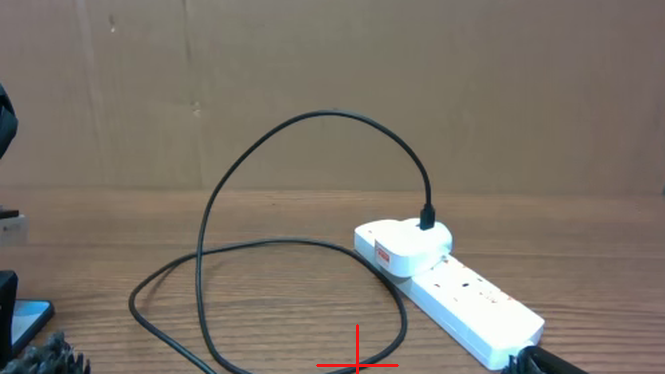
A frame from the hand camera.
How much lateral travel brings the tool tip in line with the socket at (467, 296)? 137 mm to the right, approximately.
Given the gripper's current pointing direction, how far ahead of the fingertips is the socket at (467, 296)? About 233 mm along the axis.
